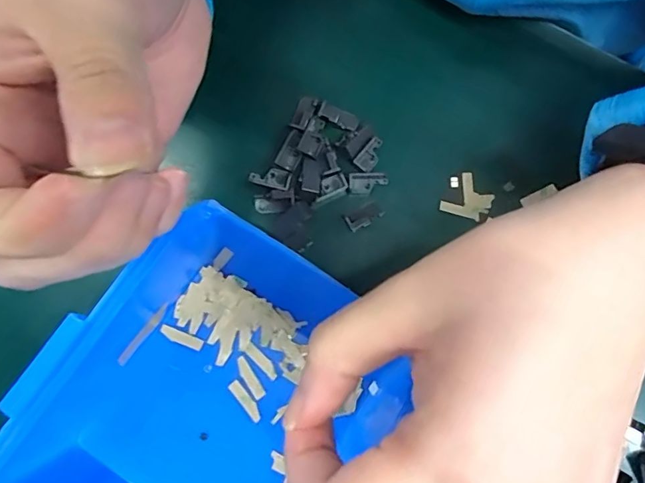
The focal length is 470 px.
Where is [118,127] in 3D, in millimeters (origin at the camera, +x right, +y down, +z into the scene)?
(-47, -28, 112)

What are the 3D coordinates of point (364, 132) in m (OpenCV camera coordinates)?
(0.024, -0.059, 0.245)

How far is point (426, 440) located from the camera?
0.107 meters

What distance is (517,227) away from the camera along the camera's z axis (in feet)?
0.440

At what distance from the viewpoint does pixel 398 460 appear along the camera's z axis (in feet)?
0.362

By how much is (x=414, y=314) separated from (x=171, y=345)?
153mm

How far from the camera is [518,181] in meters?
0.250

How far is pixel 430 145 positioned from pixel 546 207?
135 mm

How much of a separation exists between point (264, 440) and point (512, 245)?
16.6 cm

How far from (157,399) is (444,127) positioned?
20.7cm

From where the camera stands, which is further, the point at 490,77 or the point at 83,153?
the point at 490,77

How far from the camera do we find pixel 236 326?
245 mm

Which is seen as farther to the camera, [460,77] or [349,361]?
[460,77]

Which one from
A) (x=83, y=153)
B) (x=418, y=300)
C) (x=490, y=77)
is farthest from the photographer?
(x=490, y=77)

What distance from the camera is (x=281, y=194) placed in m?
0.243

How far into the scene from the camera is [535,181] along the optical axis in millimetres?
249

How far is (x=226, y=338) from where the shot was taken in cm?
24.5

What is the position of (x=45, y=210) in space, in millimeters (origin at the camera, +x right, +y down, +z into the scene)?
(-60, -8, 109)

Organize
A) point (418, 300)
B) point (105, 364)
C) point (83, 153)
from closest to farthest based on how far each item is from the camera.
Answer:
point (83, 153) < point (418, 300) < point (105, 364)

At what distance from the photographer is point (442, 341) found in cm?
12.0

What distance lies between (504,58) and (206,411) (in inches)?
9.95

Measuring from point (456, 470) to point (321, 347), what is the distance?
5.2 centimetres

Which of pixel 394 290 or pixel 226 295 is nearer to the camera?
pixel 394 290
